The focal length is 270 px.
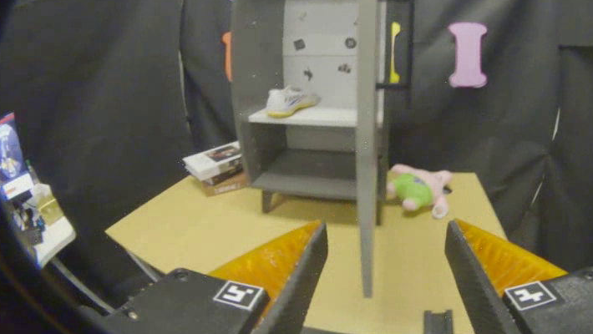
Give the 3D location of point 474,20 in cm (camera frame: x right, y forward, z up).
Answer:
(64.7, 73.3, 64.2)

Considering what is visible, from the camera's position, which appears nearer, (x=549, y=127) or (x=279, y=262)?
(x=279, y=262)

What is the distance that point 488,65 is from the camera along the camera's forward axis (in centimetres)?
79.5

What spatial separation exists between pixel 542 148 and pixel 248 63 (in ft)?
4.013

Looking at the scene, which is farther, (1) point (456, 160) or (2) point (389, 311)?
(1) point (456, 160)

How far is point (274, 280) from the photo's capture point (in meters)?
0.107

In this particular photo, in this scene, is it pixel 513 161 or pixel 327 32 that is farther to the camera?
pixel 513 161

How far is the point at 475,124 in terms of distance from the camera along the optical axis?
930mm

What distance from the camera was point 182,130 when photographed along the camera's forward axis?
131.9 centimetres

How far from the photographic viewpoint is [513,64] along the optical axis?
75.2cm

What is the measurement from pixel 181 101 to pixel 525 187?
176.1 centimetres

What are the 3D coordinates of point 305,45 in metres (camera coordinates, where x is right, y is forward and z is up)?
(0.008, 0.812, 0.445)

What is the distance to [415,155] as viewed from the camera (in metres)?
1.088

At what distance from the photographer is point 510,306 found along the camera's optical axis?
59mm

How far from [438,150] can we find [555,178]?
0.558 meters

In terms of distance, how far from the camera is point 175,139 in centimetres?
129.5

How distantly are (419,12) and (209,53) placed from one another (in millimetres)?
976

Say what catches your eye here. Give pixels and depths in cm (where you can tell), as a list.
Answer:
- sneaker [290, 100]: 68.1 cm
- cabinet door [370, 66]
- plush toy [419, 189]: 74.5 cm
